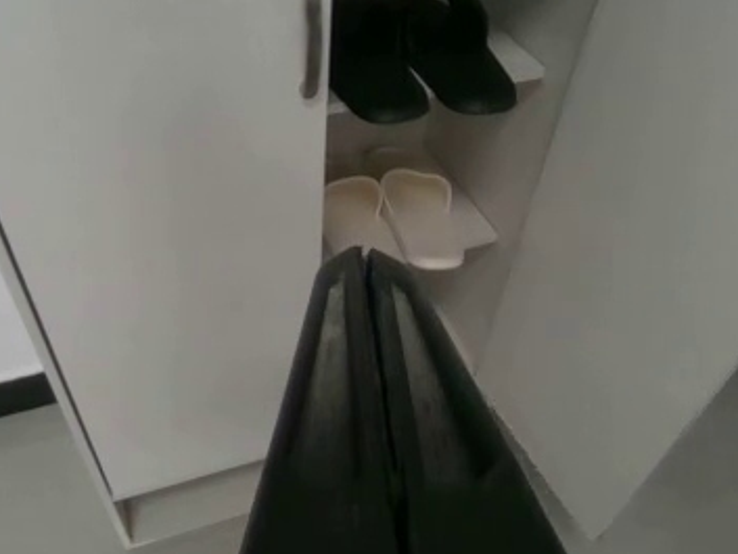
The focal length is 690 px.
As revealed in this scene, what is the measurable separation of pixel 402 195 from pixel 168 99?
0.380 m

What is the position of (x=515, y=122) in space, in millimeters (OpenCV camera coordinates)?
(139, -150, 687)

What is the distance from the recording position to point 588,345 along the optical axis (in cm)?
72.0

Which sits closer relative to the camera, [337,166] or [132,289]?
[132,289]

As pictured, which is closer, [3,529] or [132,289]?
[132,289]

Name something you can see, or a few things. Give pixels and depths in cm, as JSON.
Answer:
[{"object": "black slippers", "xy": [421, 53], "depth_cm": 60.7}]

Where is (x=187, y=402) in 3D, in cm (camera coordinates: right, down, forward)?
(-17.5, 11.9, 63.5)

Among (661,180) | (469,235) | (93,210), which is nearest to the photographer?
(93,210)

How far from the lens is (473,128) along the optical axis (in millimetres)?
757

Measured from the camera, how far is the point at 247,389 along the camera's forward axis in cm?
66.1

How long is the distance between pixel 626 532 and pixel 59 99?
33.30 inches

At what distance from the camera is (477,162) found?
76.3cm

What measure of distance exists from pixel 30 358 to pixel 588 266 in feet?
2.251

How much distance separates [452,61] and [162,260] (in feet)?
0.978

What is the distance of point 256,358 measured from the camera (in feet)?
2.072

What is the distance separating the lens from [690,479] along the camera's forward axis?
97.0 cm

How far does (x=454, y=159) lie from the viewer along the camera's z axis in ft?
2.662

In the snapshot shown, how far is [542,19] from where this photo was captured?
2.002ft
